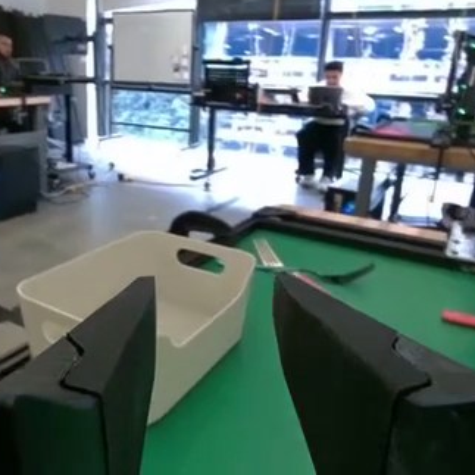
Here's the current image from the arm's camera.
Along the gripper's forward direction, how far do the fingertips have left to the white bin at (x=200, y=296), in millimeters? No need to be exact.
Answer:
about 346 mm
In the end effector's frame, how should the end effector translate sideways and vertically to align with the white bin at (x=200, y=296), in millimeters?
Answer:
20 mm to the right, then 196 mm down
